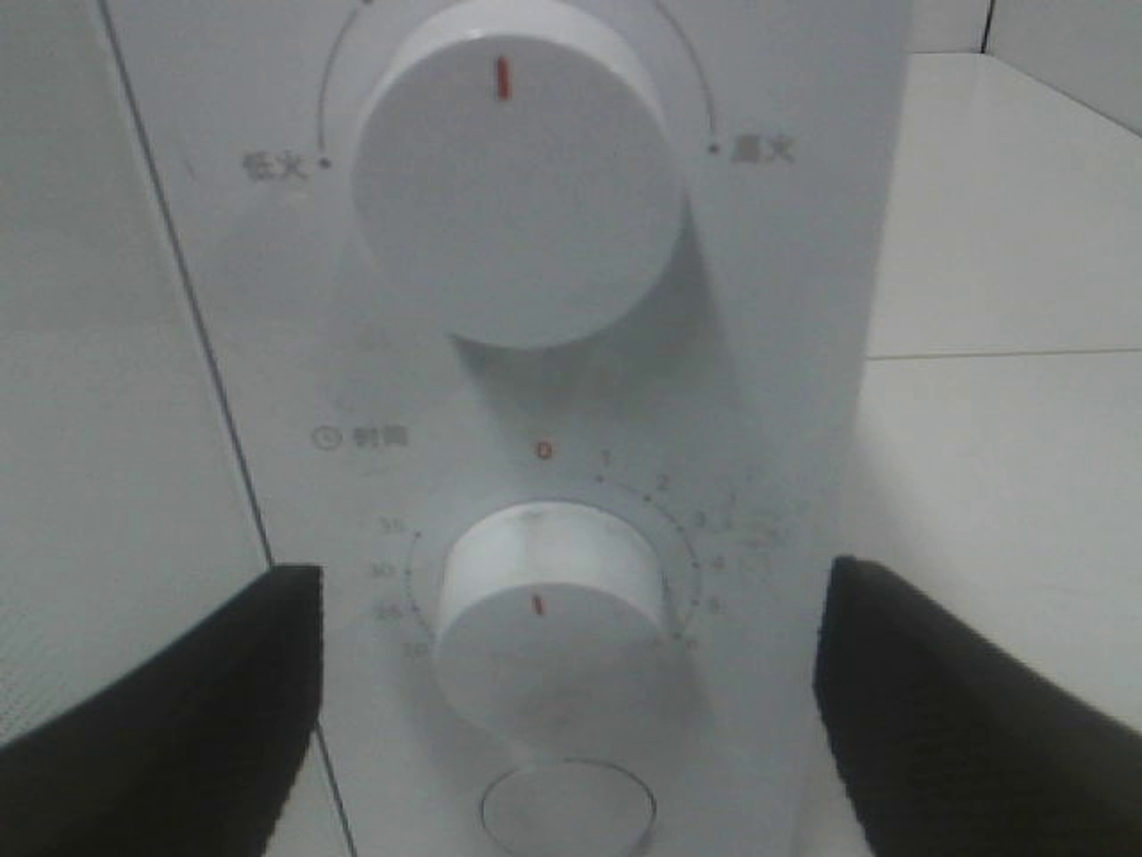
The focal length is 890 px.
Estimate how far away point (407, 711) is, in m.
0.167
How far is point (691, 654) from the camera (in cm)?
15.9
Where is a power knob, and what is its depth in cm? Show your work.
Position in the image: (520, 179)
Edges: (350, 174), (678, 174)
Apparent size = 678 - 350 = 328 px
Physical size ≈ 3.5 cm
Distance from the camera = focal length × physical size / apparent size = 890 × 3.5 / 328 = 9.5 cm
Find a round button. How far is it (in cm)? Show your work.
Position in the image: (568, 813)
Edges: (482, 807), (655, 807)
Apparent size = 655 - 482 = 173 px
Physical size ≈ 3.5 cm
Distance from the camera = focal length × physical size / apparent size = 890 × 3.5 / 173 = 18.0 cm
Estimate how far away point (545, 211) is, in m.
0.098
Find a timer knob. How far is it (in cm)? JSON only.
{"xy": [545, 599], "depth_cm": 12.9}
